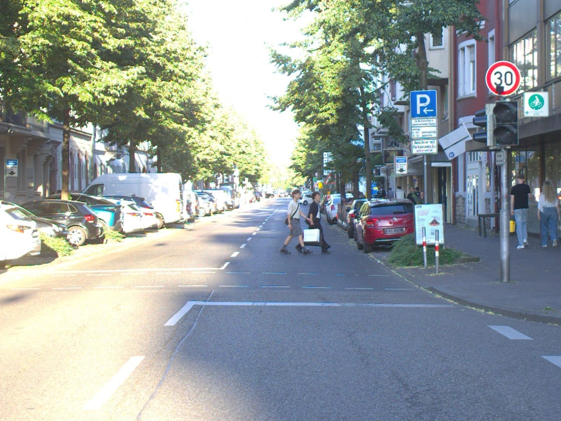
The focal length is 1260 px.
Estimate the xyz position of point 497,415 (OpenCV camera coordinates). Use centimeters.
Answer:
(149, 139, 862)

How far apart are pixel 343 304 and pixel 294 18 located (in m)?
14.7

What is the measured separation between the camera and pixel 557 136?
31.4 metres

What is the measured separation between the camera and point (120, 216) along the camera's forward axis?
44504mm

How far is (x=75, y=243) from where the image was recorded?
109 feet

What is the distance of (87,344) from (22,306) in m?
5.11

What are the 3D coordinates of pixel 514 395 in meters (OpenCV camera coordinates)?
(1.76, 1.38, 9.45)

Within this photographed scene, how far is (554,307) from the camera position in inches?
657

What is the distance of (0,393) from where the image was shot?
954 cm

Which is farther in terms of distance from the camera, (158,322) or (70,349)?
(158,322)

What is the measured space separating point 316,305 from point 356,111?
3544cm

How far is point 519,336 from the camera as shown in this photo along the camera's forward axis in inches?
540

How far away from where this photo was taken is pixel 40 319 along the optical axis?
51.5ft

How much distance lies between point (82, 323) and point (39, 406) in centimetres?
610

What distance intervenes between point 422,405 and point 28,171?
4562 centimetres

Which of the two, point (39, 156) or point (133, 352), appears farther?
point (39, 156)

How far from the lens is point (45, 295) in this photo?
19.4 meters

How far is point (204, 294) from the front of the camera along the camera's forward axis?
19.1 metres

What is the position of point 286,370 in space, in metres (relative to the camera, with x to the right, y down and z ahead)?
(0.05, 1.37, 10.80)

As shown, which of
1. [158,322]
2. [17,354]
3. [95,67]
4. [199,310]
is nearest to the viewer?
[17,354]

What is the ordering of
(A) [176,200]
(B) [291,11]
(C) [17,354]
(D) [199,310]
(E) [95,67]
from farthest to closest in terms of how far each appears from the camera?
1. (A) [176,200]
2. (E) [95,67]
3. (B) [291,11]
4. (D) [199,310]
5. (C) [17,354]

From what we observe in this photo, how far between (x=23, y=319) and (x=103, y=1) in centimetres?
1776

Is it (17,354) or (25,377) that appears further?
(17,354)
